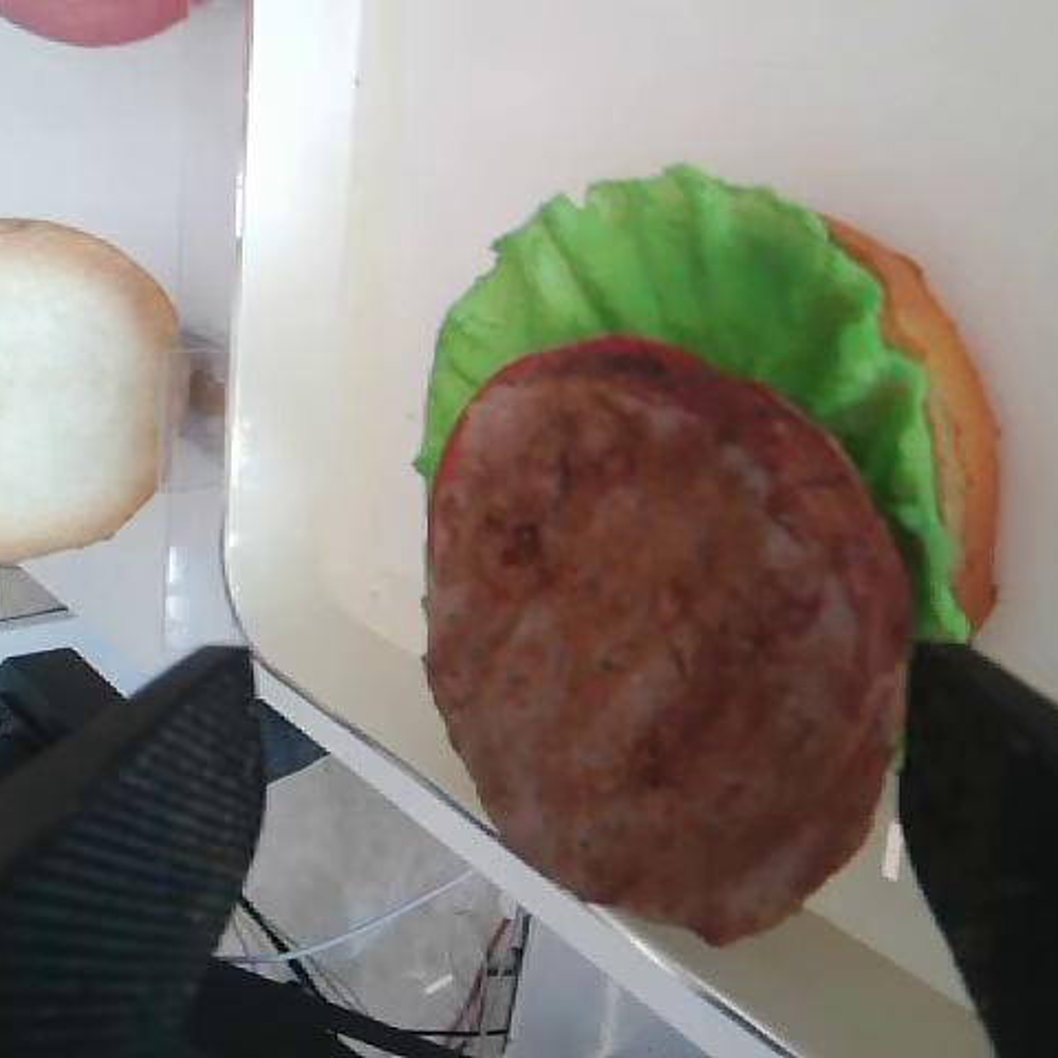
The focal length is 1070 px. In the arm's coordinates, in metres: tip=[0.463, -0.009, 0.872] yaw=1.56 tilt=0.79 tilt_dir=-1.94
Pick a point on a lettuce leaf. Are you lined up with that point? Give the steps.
Lettuce leaf: at (682, 258)
Where the gripper would land, going straight down: (778, 646)
Offset right in the image: about -0.033 m
Offset up in the image: about 0.057 m
Image right, in the arm's axes = (cos(yaw), sin(yaw)) = (cos(1.56), sin(1.56)) = (0.011, 1.000)
Image up, in the arm's axes = (-sin(yaw), cos(yaw)) = (-1.000, 0.011)
Move = offset right * image right + offset up * image up = -0.033 * (0.011, 1.000) + 0.057 * (-1.000, 0.011) = (-0.057, -0.032) m
Target = tip + move = (0.463, -0.009) + (-0.057, -0.032) = (0.406, -0.041) m
Distance to move = sqrt((-0.057)^2 + (-0.032)^2) = 0.065 m
Lined up (within 0.02 m)? 0.065 >= 0.02, so no
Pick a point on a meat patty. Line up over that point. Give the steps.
Meat patty: at (668, 600)
Where the gripper would land, going straight down: (778, 646)
Offset right in the image: about -0.019 m
Offset up in the image: about 0.003 m
Image right, in the arm's axes = (cos(yaw), sin(yaw)) = (cos(1.56), sin(1.56)) = (0.011, 1.000)
Image up, in the arm's axes = (-sin(yaw), cos(yaw)) = (-1.000, 0.011)
Move = offset right * image right + offset up * image up = -0.019 * (0.011, 1.000) + 0.003 * (-1.000, 0.011) = (-0.003, -0.019) m
Target = tip + move = (0.463, -0.009) + (-0.003, -0.019) = (0.460, -0.028) m
Distance to move = sqrt((-0.003)^2 + (-0.019)^2) = 0.019 m
Lined up before the move (within 0.02 m)? 0.019 < 0.02, so yes
